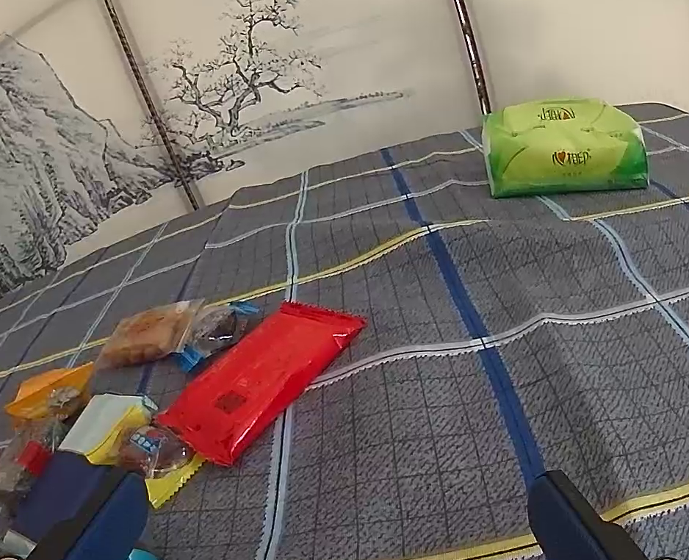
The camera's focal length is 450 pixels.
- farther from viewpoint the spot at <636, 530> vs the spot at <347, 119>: The spot at <347, 119>
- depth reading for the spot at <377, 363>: 8.9 inches
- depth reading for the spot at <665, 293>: 7.9 inches
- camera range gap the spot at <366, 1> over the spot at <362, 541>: 16.8 inches
